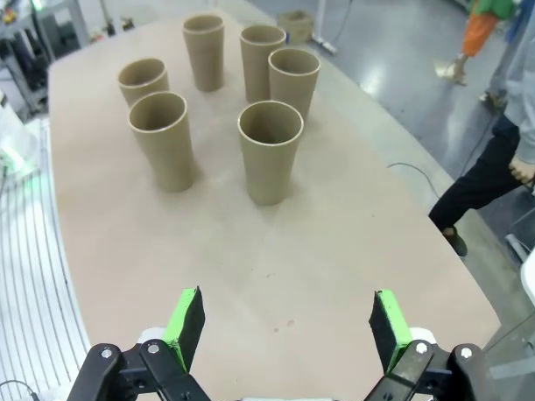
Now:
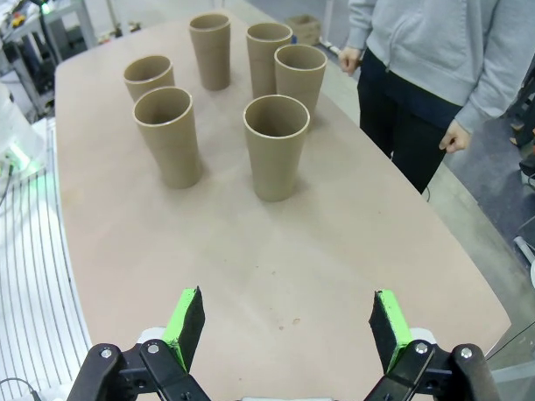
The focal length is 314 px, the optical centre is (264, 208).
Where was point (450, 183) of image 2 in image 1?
[442, 180]
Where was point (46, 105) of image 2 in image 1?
[39, 102]
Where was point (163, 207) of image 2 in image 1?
[158, 210]
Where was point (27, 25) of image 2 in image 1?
[19, 22]
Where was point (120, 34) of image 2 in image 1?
[113, 31]
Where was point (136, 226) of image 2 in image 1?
[132, 229]
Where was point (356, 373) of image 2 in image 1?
[349, 373]
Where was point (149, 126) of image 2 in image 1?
[144, 132]
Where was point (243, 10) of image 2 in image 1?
[236, 5]
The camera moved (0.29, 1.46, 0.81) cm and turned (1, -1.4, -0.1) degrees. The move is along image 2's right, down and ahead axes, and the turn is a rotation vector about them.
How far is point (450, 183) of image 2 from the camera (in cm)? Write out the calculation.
In image 1: (442, 180)
Lens distortion: too large to triangulate
Estimated depth ≈ 167.6 cm
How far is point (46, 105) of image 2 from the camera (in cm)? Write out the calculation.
In image 1: (39, 102)
Lens distortion: too large to triangulate
Estimated depth ≈ 190.0 cm
